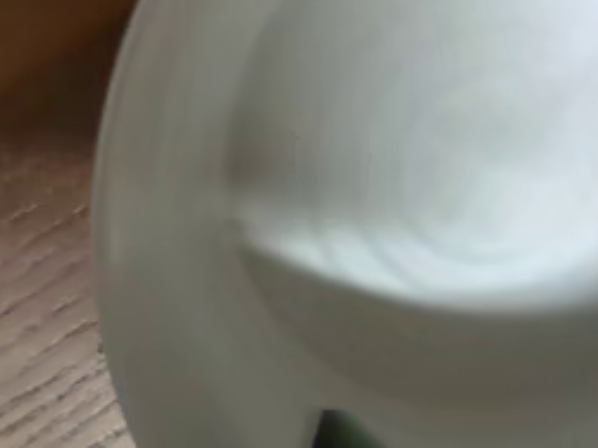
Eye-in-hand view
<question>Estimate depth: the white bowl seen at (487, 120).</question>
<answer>The camera is 124 mm from the white bowl seen at (487, 120).</answer>
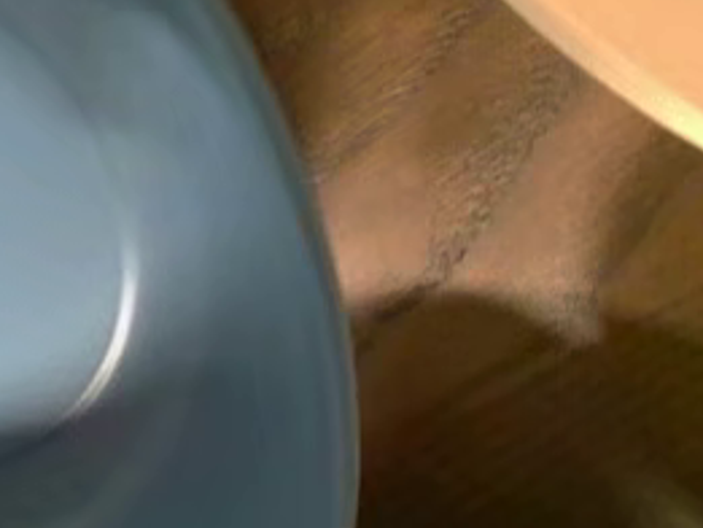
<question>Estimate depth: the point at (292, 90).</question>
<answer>The camera is 135 mm from the point at (292, 90).</answer>
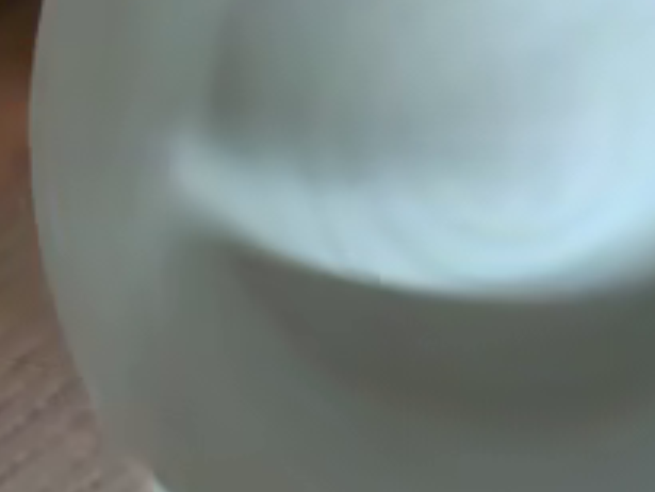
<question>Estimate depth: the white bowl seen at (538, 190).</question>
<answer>The camera is 153 mm from the white bowl seen at (538, 190).</answer>
